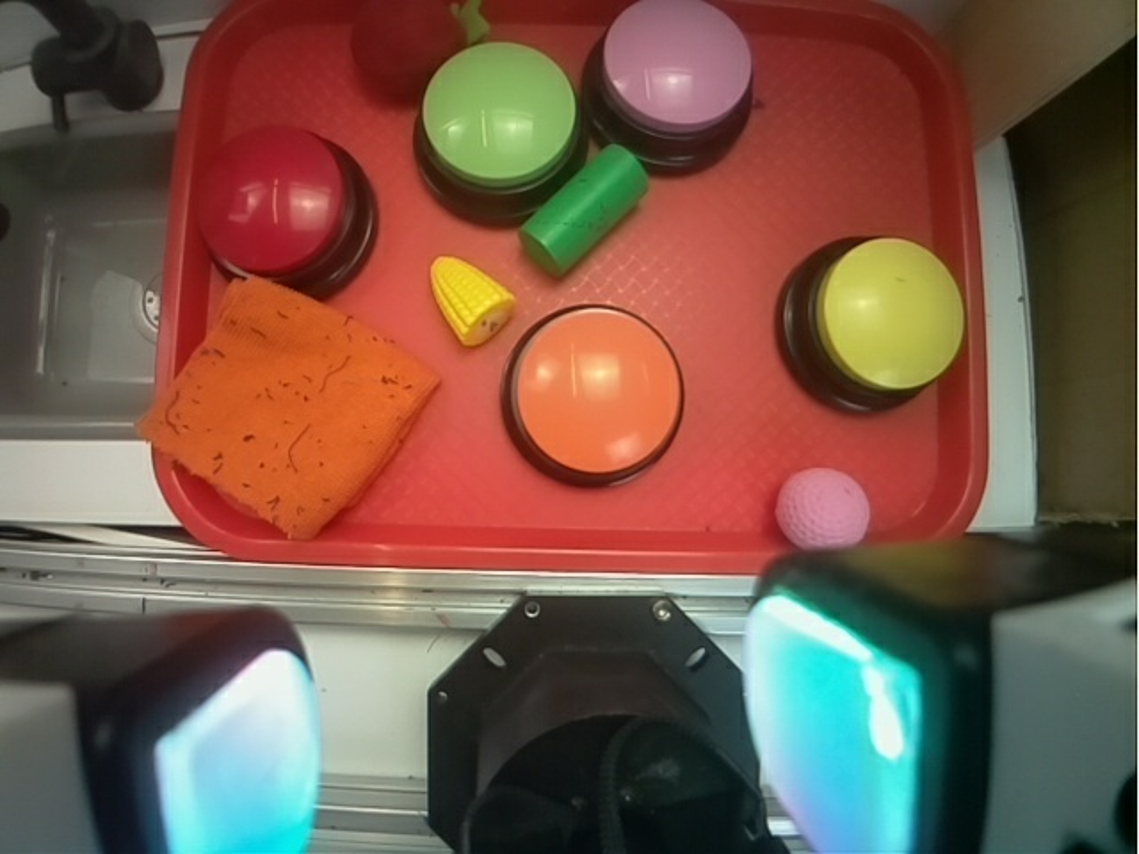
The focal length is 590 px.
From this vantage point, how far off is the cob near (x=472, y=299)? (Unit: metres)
0.26 metres

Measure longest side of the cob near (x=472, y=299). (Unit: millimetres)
43 millimetres

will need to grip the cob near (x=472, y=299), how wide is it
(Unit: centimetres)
3 centimetres

